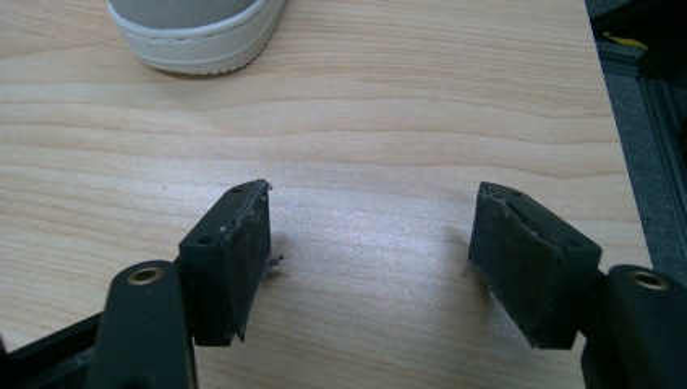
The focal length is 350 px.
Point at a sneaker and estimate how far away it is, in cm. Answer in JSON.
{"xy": [192, 36], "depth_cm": 12.1}
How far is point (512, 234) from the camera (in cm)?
7.4
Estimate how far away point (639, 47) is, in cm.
105.1
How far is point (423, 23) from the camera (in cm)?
15.9
